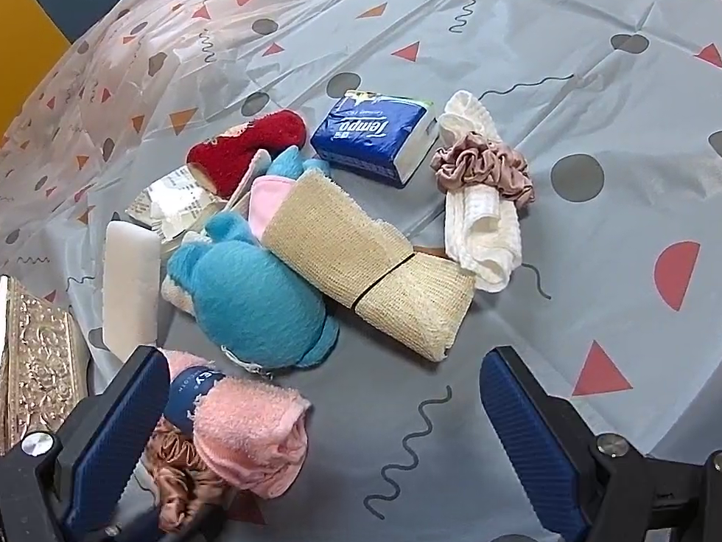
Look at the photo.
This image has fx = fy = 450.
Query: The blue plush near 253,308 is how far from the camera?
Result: The depth is 8.5 inches.
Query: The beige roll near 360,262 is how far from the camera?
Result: The depth is 8.5 inches.
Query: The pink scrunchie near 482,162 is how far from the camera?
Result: The depth is 8.4 inches.
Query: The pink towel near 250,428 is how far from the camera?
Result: The depth is 7.6 inches.
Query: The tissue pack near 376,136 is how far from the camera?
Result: The depth is 11.1 inches.
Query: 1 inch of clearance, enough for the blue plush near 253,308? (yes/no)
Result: No
